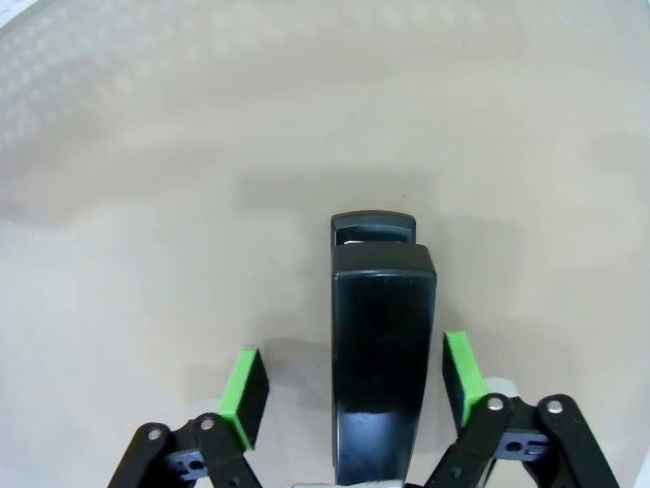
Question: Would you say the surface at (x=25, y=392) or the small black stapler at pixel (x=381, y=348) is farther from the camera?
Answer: The more distant is the surface at (x=25, y=392).

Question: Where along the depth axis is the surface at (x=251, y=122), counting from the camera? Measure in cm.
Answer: The depth is 14.2 centimetres.

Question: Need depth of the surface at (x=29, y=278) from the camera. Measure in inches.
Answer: It's 6.3 inches away.

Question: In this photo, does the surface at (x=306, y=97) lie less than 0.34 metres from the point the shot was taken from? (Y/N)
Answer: Y

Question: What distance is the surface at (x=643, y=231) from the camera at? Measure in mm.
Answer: About 139 millimetres.

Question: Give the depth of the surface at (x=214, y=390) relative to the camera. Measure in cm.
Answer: Looks like 16.1 centimetres.

